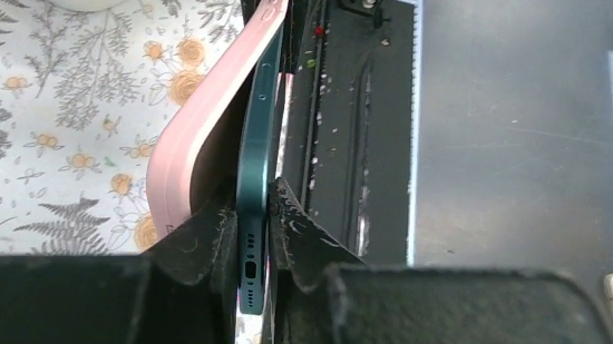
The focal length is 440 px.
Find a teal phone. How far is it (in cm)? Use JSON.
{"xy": [260, 149], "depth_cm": 11.1}
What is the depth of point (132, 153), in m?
0.415
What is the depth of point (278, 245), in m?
0.087
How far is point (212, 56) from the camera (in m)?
0.463
